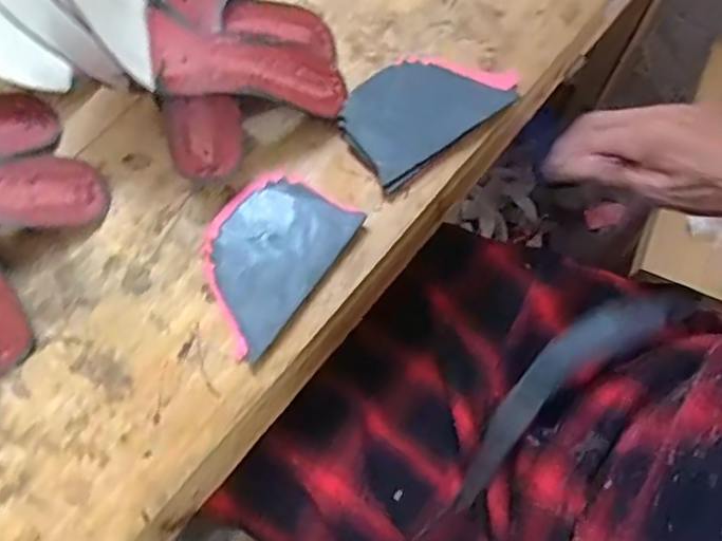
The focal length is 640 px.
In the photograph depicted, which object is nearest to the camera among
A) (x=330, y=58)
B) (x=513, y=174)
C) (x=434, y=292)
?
(x=330, y=58)

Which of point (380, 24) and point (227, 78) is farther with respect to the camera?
point (380, 24)

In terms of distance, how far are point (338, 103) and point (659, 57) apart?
32.16 inches

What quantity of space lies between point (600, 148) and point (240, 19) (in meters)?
0.281

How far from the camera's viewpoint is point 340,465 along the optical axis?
50.2 cm

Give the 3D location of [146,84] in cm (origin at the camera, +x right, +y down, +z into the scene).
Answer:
(-13.6, -11.8, 40.8)

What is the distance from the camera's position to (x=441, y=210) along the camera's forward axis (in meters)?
0.509

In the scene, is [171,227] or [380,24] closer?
[171,227]

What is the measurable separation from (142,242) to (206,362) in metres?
0.108

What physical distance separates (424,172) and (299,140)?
0.346 ft

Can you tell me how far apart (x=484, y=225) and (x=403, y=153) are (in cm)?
55.7

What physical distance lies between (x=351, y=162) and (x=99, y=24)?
0.650ft

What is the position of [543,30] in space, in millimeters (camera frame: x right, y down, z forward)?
(154, -202, 543)

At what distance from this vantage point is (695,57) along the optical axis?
106.7cm

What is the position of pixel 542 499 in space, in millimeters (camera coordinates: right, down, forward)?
(126, 159, 448)

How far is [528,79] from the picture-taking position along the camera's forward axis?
52.9 cm

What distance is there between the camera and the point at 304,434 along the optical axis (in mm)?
509

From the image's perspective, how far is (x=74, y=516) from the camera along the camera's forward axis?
0.411 m

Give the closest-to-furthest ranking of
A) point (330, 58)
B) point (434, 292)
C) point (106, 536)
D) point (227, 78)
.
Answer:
point (106, 536)
point (227, 78)
point (330, 58)
point (434, 292)

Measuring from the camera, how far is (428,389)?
0.602 meters

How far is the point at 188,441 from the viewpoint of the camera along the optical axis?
0.425 meters

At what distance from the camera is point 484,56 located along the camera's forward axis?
0.526 metres

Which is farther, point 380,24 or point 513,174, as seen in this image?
point 513,174
